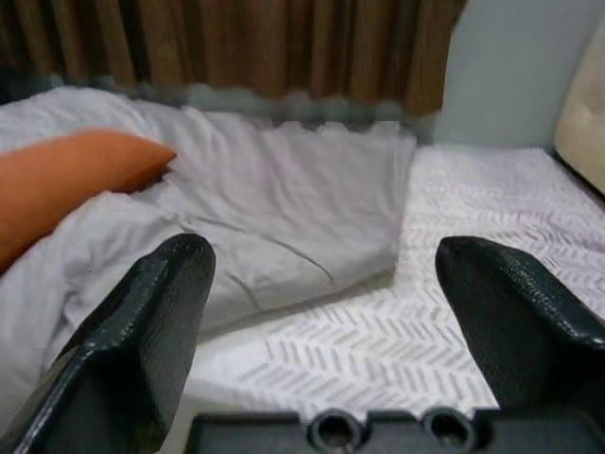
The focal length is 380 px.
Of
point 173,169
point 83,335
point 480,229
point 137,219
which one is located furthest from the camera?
point 173,169

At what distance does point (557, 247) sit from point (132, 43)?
1.26 metres

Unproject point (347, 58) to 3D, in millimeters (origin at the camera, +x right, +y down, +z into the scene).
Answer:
(124, -465, 1076)

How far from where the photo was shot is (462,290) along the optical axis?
0.302ft

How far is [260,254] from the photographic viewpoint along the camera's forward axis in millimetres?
532

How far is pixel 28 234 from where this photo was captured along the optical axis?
1.783 ft

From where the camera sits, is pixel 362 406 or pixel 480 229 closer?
pixel 362 406

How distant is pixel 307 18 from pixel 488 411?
3.801 ft

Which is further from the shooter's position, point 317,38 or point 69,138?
point 317,38

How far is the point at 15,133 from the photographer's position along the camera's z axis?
99.9 centimetres

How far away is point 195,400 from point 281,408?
101 millimetres

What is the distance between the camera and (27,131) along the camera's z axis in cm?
101.0

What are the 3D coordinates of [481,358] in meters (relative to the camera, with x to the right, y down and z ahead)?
(0.039, 0.030, 0.085)

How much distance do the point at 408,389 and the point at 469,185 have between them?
0.61 meters

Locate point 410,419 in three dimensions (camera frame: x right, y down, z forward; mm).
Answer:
(15, 27, 54)

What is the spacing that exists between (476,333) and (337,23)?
1.09m

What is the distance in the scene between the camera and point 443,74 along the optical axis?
1.02 metres

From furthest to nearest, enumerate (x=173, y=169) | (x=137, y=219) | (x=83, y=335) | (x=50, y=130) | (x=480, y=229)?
(x=50, y=130)
(x=173, y=169)
(x=480, y=229)
(x=137, y=219)
(x=83, y=335)

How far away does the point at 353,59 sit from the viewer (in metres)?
1.05

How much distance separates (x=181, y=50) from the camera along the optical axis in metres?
1.20

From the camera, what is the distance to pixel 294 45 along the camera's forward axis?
107.4 cm

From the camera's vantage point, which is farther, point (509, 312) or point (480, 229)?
point (480, 229)

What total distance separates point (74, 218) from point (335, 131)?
78.0cm
